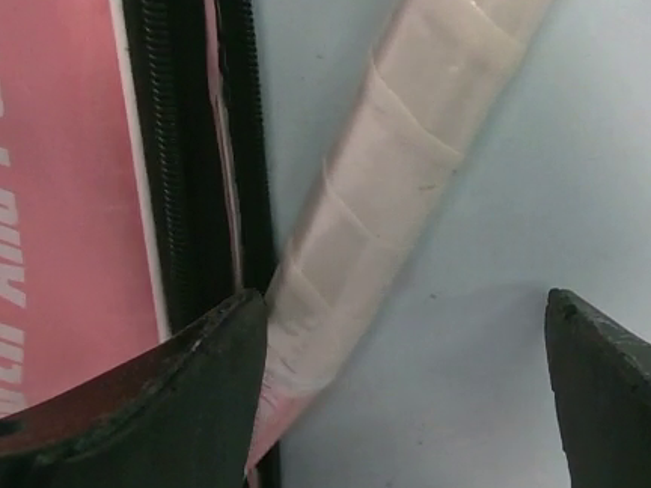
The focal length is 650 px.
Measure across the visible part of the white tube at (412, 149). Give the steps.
Actual size ≈ 2.4 cm
Edge pixels: (350, 116), (454, 171)
Apparent size = sqrt((454 - 350)^2 + (171 - 116)^2) = 118 px
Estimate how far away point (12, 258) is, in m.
0.155
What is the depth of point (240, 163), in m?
0.152
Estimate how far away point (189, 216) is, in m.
0.144
